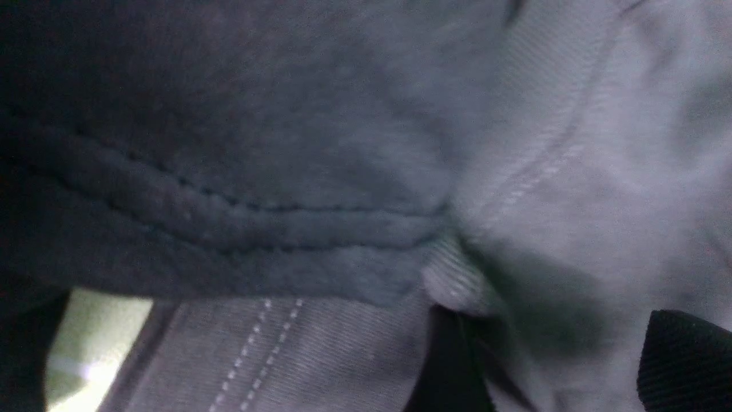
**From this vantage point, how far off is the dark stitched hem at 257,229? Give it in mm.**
about 95 mm

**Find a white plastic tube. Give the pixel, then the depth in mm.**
no white plastic tube in view

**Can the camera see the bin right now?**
no

